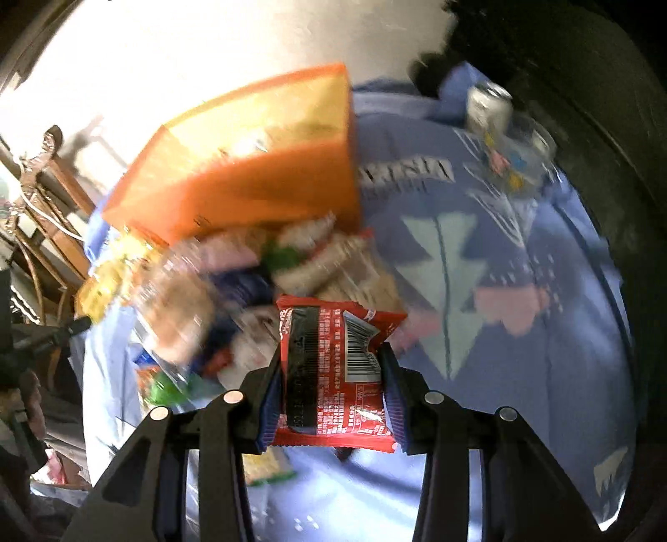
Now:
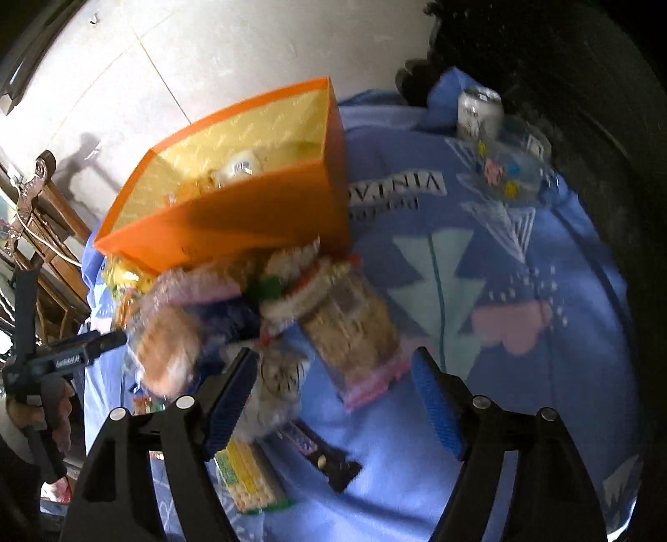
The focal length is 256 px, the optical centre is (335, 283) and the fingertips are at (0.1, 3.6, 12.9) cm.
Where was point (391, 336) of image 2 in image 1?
[399, 308]
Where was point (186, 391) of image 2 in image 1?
[199, 358]
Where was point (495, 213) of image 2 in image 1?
[498, 202]
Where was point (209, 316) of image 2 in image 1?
[223, 283]
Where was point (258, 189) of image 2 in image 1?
[271, 165]
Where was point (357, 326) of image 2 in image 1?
[367, 297]
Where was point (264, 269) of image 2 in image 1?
[277, 242]
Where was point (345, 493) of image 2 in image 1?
[349, 462]
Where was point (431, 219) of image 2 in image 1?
[438, 204]
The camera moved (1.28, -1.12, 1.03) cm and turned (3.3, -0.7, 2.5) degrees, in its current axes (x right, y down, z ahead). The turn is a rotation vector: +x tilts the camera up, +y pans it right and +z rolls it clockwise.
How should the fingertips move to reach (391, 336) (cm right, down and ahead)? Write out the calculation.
In image 1: (399, 308)
Lens distortion: small
Without the rotation = (399, 308) rotated by (-3.3, 0.7, -2.5) degrees = (404, 320)
Shift in y = 320 - 336 = -16 px
Pixels from centre = 320 - 283 = 37 px
Depth = (focal length * move down - pixels from centre * move ahead) / shift = (256 * (-1.12) - 37 * 1.03) / (-16) = (-286.72 - 38.11) / (-16) = -324.83 / (-16) = 20.3 cm
Right of the camera: about 4.6 cm
Down from the camera: about 4.3 cm
Offset = (right, down, depth) - fingertips = (4.6, 4.3, 20.3) - (0.1, 3.6, 12.9) = (4.5, 0.7, 7.4) cm
Between the fingers? no
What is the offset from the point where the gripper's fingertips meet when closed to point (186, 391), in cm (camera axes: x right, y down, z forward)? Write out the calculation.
In image 1: (199, 358)
Lens distortion: too large to triangulate
Depth by eye: about 16.8 cm
Right of the camera: about -12.0 cm
Down from the camera: about 8.7 cm
Offset = (right, down, depth) - fingertips = (-12.0, 8.7, 16.8) - (0.1, 3.6, 12.9) = (-12.1, 5.1, 3.9) cm
Between the fingers? no
